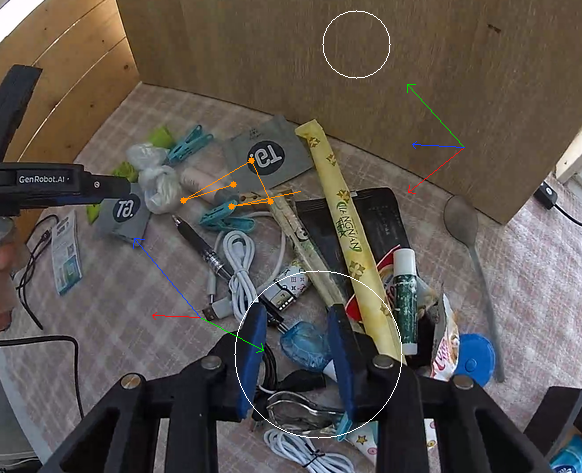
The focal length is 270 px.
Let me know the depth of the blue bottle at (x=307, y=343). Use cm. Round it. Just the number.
17
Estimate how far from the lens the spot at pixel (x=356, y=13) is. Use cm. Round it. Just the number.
13
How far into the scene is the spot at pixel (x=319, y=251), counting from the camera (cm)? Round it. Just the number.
18
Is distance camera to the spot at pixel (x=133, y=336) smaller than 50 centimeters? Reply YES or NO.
YES
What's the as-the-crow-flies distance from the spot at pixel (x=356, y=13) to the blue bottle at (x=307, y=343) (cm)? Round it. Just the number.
23
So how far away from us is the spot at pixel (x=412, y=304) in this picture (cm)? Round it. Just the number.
15
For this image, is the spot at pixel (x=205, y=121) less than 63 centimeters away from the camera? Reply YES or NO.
YES
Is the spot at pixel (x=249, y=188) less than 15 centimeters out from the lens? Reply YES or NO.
NO
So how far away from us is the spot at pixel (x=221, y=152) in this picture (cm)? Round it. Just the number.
26
